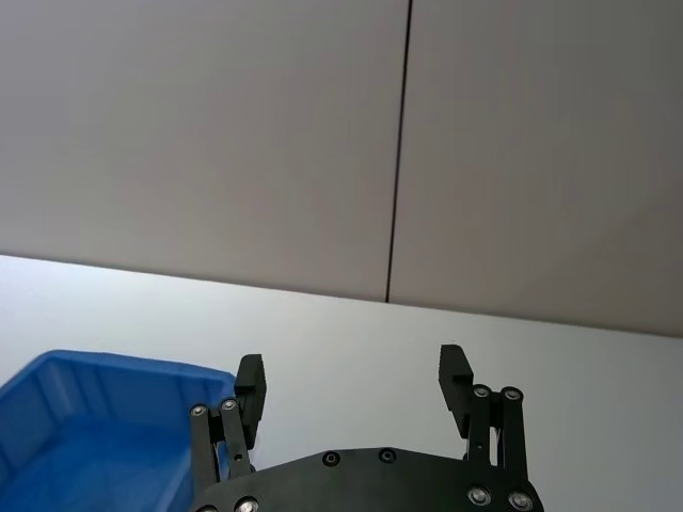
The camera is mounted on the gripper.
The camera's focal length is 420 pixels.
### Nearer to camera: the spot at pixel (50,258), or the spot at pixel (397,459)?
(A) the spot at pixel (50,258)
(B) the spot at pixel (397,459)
B

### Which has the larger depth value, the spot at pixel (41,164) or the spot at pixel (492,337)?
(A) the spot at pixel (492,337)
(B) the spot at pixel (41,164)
B

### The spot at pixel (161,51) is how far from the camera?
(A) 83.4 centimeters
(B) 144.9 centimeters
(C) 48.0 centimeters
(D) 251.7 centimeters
C

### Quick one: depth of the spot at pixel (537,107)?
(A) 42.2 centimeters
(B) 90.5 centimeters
A

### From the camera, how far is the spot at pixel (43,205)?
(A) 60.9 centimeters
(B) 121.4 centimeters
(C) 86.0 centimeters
A

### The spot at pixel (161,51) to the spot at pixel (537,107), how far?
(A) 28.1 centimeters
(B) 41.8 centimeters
B

